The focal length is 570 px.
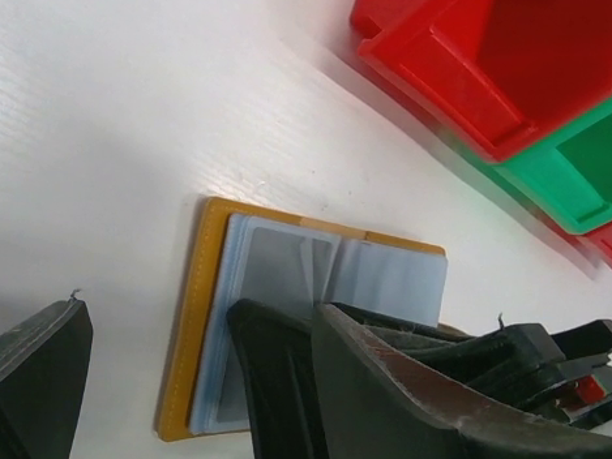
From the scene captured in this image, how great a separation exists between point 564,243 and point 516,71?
19.3 cm

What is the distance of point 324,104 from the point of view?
10.72 inches

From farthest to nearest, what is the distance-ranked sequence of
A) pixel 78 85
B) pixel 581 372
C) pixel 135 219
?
1. pixel 135 219
2. pixel 78 85
3. pixel 581 372

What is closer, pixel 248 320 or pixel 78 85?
pixel 78 85

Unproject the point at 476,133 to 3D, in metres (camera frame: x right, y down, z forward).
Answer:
(0.085, -0.048, 0.306)

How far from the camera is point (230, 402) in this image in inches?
9.55

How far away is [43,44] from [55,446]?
0.431ft

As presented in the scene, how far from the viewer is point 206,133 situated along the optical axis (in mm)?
228

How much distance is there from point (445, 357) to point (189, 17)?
0.154m

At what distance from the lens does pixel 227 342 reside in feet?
0.784

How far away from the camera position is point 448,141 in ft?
1.125

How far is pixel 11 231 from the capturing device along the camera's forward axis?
17.8 centimetres

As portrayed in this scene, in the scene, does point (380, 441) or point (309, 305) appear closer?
point (380, 441)

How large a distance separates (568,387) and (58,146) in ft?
0.555

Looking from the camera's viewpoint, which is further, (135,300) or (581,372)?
(135,300)

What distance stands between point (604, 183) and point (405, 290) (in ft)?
0.562

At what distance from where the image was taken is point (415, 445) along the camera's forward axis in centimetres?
7.3

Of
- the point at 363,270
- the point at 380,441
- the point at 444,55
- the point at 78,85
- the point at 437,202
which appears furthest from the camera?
the point at 437,202

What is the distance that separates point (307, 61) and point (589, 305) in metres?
0.375

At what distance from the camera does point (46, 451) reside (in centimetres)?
10.6

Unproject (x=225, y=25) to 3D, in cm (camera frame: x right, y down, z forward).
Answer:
(-3.3, -8.2, 22.8)

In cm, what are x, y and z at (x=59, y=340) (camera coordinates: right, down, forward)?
(-5.3, 2.4, 11.6)

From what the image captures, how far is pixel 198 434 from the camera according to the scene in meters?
0.240
